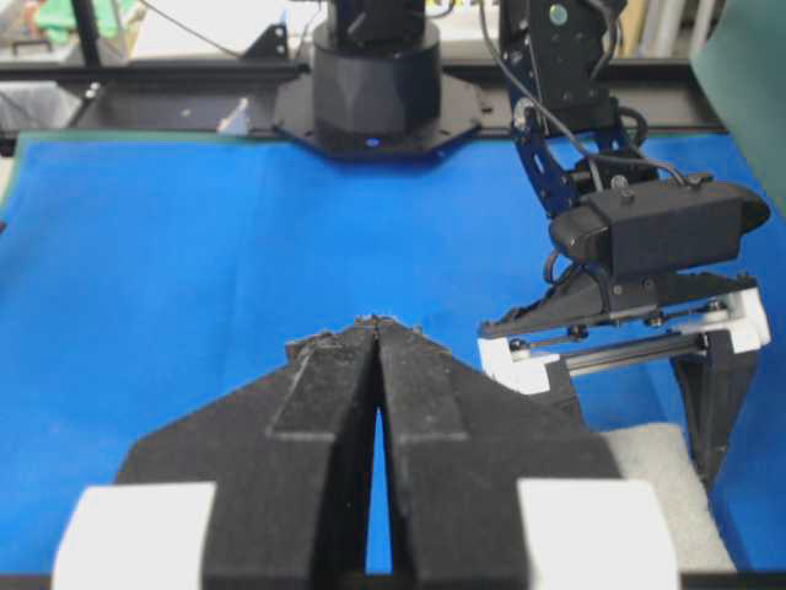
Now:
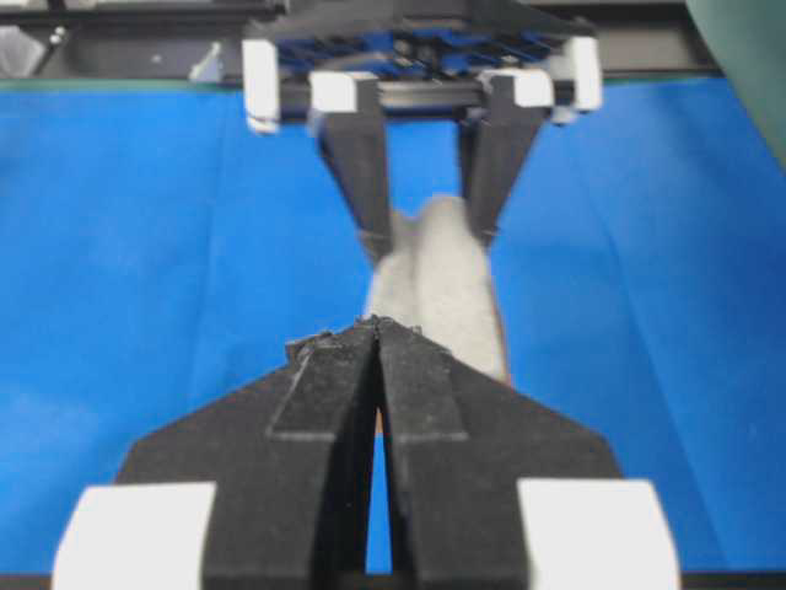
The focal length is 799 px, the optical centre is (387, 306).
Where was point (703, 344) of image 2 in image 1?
hidden
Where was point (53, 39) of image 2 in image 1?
[88, 94]
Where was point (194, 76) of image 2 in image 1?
[222, 129]
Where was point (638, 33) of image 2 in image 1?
[644, 93]
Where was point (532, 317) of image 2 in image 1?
hidden
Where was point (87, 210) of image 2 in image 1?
[114, 248]
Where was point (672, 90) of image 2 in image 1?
[676, 144]
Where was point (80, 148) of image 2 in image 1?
[110, 191]
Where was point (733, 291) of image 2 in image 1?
hidden
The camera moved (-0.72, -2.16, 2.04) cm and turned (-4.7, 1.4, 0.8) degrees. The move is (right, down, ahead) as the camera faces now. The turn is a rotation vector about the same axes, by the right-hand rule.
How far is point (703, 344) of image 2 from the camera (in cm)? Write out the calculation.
Match in image 1: hidden, so can't triangulate
Depth ≈ 49.6 cm
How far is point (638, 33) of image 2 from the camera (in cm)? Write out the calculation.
Match in image 1: (644, 93)
Lens distortion: small
Without the rotation = (644, 93) rotated by (4.7, -1.4, -0.8) degrees = (625, 19)
Disparity in y = 19 − 33 = -14 px
Pixels from centre = 19 − 306 = -287 px
Depth = (focal length × move down − pixels from centre × move ahead) ÷ disparity = (799 × (-2.16) − (-287) × 2.04) ÷ (-14) = (-1725.84 − (-585.48)) ÷ (-14) = -1140.36 ÷ (-14) = 81.5 cm
